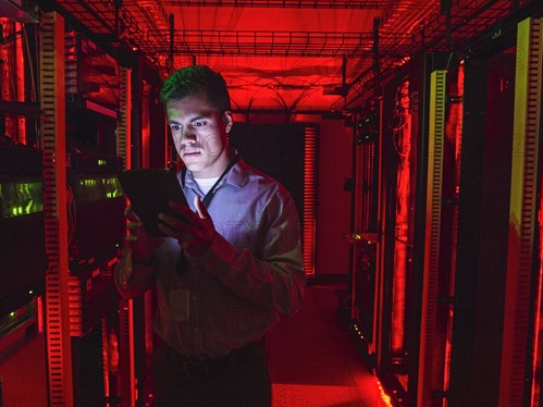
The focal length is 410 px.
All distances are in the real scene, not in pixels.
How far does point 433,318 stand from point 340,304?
261 centimetres

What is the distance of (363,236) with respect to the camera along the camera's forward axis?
332cm

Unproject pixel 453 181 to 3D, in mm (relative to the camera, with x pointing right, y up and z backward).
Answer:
(986, 121, -2229)

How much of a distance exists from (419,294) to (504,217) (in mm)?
618

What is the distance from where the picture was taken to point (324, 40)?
3.75m

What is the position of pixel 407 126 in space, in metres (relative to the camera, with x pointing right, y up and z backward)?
(0.90, 0.51, -2.71)

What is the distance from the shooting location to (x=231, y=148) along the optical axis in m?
1.37

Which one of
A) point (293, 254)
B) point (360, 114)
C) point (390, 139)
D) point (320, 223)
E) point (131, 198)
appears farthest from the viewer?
point (320, 223)

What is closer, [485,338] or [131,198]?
[131,198]

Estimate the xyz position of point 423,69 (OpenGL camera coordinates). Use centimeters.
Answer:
(82, 72, -221)

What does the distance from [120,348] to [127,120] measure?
121 centimetres

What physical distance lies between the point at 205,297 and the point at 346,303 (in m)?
3.56

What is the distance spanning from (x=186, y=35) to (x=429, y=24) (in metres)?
1.87

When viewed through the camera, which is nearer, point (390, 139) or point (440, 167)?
point (440, 167)

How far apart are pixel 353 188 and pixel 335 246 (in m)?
2.25

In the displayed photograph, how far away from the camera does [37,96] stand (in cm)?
132

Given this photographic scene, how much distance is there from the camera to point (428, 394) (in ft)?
7.76

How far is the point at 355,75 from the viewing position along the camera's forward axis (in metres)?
4.91

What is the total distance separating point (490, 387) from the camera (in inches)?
88.4

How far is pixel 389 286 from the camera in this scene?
2972mm

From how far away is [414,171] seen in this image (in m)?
2.60

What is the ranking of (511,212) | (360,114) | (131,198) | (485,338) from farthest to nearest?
(360,114)
(485,338)
(511,212)
(131,198)

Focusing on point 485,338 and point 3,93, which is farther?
point 485,338
